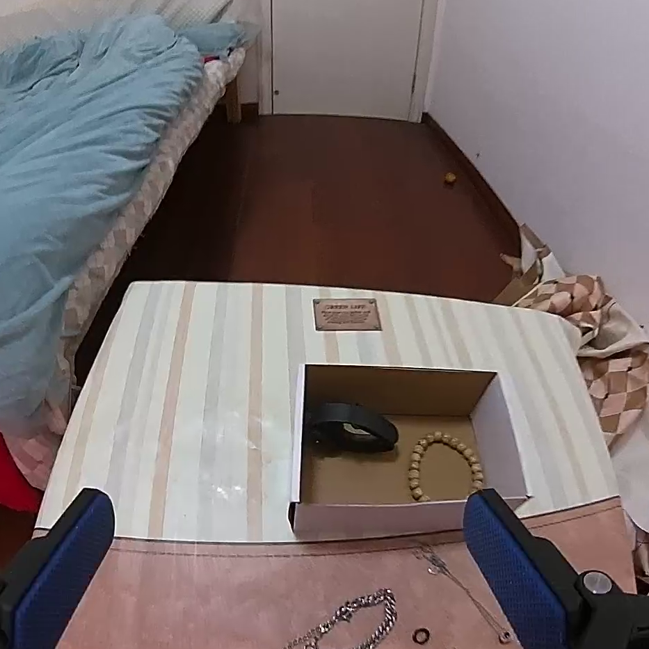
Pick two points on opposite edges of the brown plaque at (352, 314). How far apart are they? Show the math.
Physical span ≈ 7.4 cm
Edge pixels: (314, 314), (378, 314)
Apparent span = 378 - 314 = 64 px
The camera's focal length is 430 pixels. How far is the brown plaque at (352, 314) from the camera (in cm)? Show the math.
Depth = focal length × physical span / apparent span = 430 × 7.4 / 64 = 49.7 cm
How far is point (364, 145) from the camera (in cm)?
185.6
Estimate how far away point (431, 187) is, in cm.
160.1
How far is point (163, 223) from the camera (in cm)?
139.2
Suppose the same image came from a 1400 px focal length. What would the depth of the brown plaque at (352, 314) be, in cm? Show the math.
Depth = focal length × physical span / apparent span = 1400 × 7.4 / 64 = 161.9 cm
